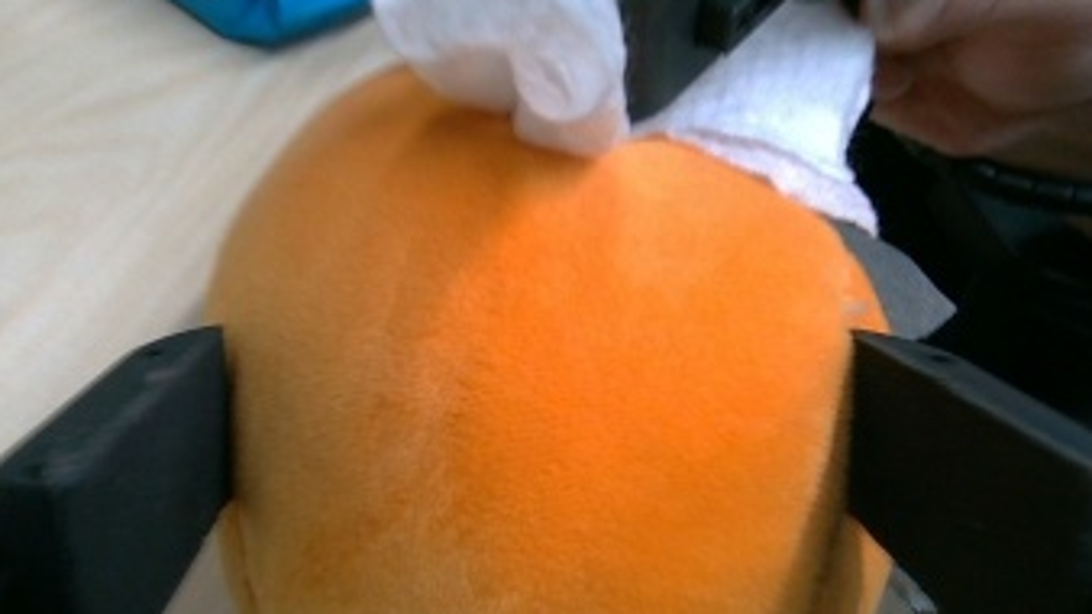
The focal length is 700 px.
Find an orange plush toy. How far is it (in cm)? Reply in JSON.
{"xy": [537, 521], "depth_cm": 7.9}
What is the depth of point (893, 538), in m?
0.08
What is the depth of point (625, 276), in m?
0.08
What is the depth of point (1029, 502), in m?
0.06
